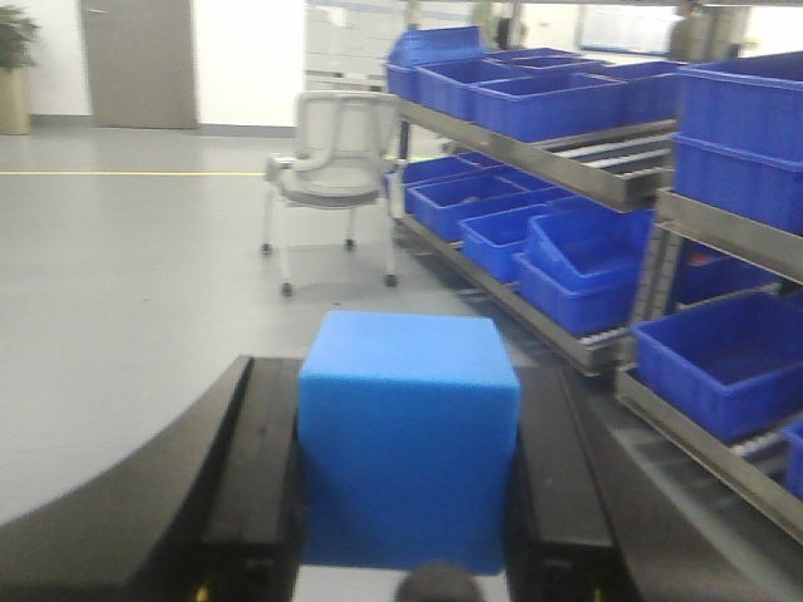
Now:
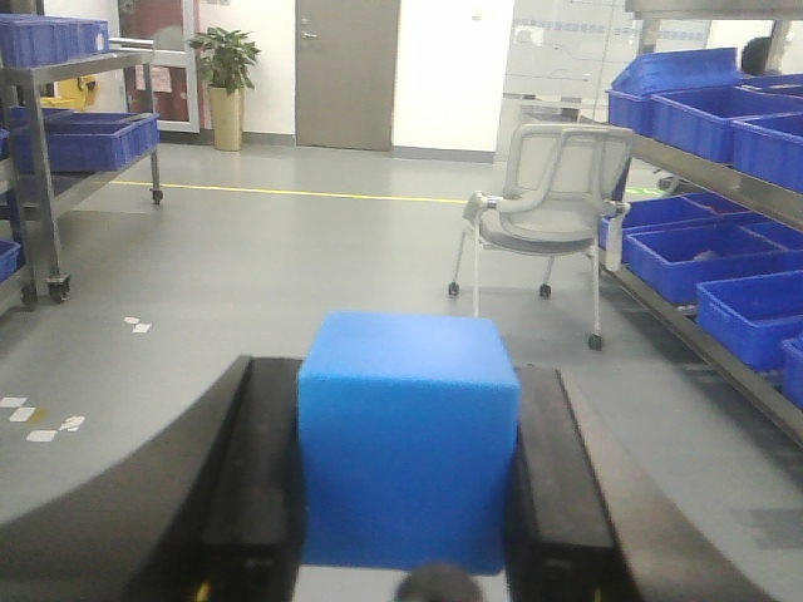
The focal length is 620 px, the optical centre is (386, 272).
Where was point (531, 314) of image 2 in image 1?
[337, 264]
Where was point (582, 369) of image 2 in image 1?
[381, 301]
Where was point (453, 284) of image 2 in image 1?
[266, 244]
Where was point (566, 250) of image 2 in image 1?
[356, 202]
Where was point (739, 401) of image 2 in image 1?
[504, 316]
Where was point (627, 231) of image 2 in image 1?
[410, 185]
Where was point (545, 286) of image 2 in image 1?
[348, 241]
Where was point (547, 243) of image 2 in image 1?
[341, 199]
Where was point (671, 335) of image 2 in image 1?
[453, 271]
